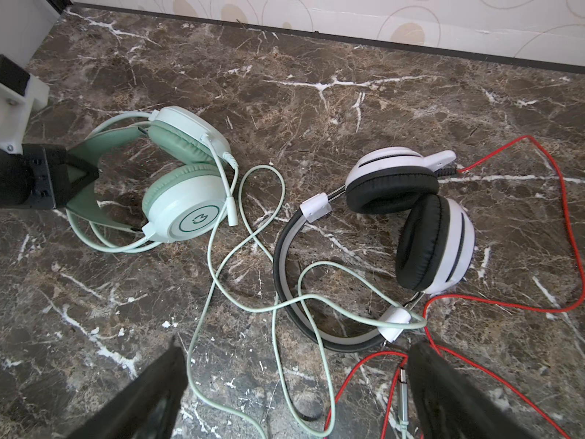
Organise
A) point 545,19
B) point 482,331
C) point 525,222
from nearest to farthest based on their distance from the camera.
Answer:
point 482,331 → point 525,222 → point 545,19

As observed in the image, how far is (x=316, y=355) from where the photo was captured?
11.68 inches

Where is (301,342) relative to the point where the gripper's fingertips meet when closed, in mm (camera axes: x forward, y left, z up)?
(207, -10, -92)

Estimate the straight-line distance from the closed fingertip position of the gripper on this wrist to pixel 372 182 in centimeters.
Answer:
19.4

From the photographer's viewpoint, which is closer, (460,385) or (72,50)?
(460,385)

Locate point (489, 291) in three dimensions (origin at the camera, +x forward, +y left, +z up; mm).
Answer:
(289, -234, -80)

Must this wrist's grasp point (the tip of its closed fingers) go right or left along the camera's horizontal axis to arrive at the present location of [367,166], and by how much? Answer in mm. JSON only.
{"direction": "right", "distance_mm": 78}

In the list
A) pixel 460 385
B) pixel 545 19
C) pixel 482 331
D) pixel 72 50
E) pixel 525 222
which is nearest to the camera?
pixel 460 385

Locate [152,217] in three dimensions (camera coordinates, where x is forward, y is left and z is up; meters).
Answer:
(0.283, 0.159, 0.002)

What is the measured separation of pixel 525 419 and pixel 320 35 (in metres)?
0.58

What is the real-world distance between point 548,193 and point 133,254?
0.57 m

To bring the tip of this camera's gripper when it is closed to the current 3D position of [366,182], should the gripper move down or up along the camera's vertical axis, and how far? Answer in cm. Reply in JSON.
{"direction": "up", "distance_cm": 8.6}

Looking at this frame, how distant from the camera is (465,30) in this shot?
382 millimetres

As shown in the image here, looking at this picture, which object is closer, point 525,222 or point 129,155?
point 525,222

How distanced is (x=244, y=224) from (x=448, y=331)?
28.4 centimetres

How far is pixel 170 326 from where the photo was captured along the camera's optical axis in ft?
1.08

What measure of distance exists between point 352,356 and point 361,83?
14.67 inches

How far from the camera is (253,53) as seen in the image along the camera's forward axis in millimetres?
438

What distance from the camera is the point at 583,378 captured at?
0.835ft

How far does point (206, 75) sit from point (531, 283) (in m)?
0.56

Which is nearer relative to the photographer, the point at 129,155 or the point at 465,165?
the point at 465,165

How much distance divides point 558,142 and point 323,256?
351 millimetres

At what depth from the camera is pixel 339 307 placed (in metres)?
0.29

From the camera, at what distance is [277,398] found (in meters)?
0.29

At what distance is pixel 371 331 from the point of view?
29.5 cm

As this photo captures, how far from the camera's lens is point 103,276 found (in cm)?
36.1

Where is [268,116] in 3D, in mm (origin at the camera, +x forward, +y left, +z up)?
(398, 38, 156)
